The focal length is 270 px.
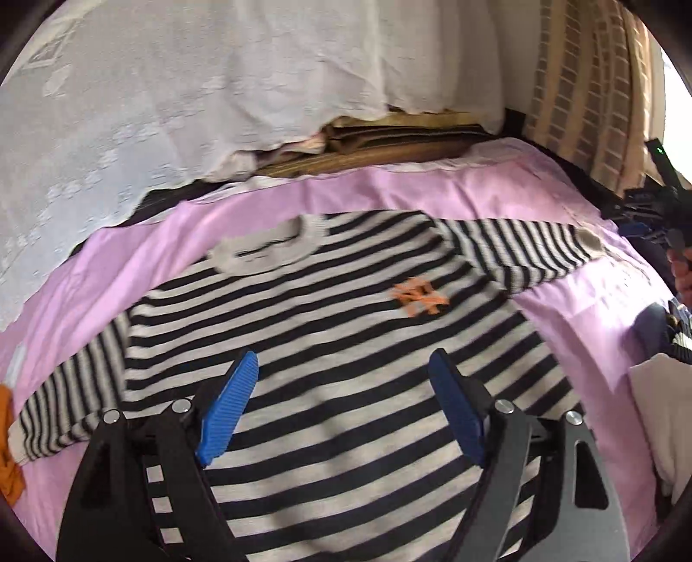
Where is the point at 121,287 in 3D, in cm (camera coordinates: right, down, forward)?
(-35.4, 0.2, 31.4)

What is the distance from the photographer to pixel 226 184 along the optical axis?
0.516 meters

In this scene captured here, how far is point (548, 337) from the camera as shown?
0.235 m

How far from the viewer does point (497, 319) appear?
23.9 centimetres

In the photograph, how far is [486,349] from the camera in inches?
8.77

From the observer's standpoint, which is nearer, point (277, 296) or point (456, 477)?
point (456, 477)

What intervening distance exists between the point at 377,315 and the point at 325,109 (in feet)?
1.444

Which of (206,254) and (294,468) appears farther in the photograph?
(206,254)

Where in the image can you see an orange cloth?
(4, 451)

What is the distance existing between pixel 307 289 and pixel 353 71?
44.6 centimetres

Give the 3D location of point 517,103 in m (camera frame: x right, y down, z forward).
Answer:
(0.510, -0.537, 0.520)

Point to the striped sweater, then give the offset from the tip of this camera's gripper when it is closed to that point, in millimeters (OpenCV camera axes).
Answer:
(329, 346), offset (-13, 21, 109)

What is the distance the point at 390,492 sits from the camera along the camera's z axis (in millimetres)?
142

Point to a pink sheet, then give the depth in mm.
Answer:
(389,190), 412 mm

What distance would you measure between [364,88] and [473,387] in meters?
0.558

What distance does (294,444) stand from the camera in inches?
6.83

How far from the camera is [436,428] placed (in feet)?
0.577

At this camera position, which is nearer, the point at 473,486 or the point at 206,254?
the point at 473,486

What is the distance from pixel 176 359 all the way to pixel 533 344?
0.364m

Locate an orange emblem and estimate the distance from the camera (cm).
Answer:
[420,296], 27.9 cm

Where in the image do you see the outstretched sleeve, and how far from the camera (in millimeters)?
(519, 251), 336 millimeters

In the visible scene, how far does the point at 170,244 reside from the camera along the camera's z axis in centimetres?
38.1
